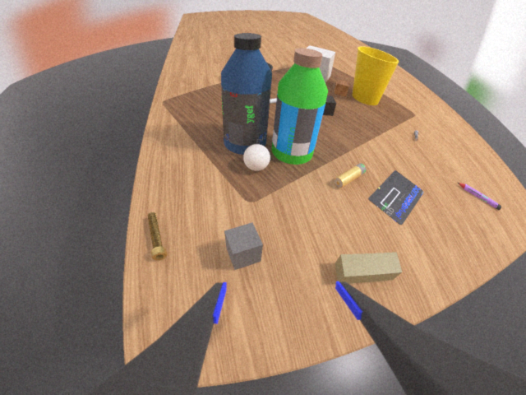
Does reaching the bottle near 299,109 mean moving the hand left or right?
Right.

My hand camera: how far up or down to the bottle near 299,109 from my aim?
Up by 0.136 metres.

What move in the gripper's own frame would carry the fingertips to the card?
Right by 0.167 metres, up by 0.039 metres and forward by 0.161 metres.

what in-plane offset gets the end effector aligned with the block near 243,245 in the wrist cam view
Left by 0.025 metres and up by 0.005 metres.

